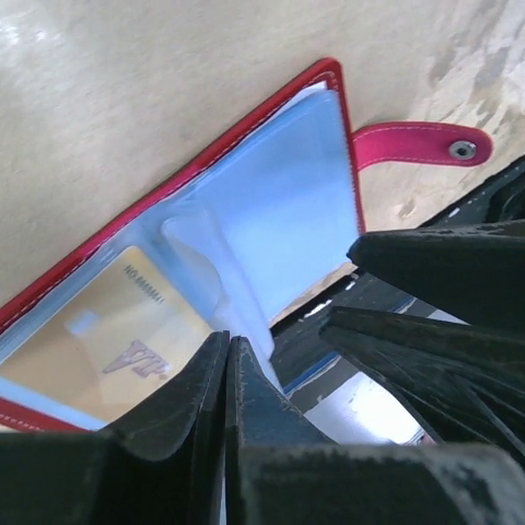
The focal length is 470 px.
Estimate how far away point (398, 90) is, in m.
0.19
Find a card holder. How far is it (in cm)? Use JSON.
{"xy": [266, 208], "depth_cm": 17.3}
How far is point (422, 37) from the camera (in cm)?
17.7
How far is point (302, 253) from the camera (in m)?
0.21
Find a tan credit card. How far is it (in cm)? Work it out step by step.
Position in the image: (112, 339)
Endpoints: (54, 399), (175, 288)
Span in pixels = sqrt((175 - 54)^2 + (399 - 288)^2) = 164 px
True span ≈ 5.5 cm
Distance from the camera = focal length * true span / span in pixels = 470 * 5.5 / 164 = 15.8 cm
